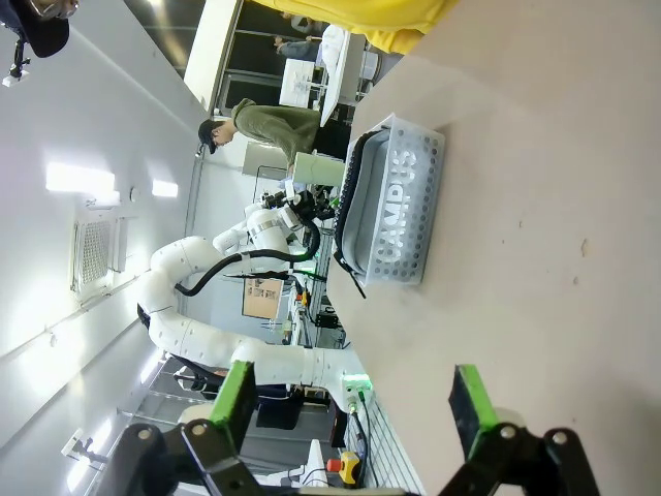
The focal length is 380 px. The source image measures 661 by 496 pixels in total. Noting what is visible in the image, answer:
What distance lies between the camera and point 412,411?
43.2 cm

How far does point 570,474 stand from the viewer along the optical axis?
0.069 m

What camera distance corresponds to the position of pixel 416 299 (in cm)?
54.2

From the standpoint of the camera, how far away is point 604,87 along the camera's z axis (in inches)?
7.04

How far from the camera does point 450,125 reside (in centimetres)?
48.5

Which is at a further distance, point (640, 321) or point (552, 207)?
point (552, 207)

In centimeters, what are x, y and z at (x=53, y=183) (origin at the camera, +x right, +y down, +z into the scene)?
(-250.1, -70.3, 279.2)

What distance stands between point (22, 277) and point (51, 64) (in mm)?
1914

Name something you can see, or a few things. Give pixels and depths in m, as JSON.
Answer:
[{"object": "basket", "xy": [409, 206], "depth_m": 0.448}]

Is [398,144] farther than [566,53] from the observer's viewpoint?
Yes

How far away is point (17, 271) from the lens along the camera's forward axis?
7.785 ft

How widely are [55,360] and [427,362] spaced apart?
11.779ft

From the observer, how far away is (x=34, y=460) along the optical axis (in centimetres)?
224.3

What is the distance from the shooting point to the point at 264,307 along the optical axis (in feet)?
10.913

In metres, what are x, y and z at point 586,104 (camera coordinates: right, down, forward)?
(0.183, -0.108, 0.203)

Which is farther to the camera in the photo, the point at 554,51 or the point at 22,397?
the point at 22,397

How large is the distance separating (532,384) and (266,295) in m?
3.117

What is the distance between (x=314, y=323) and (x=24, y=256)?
252.0 cm
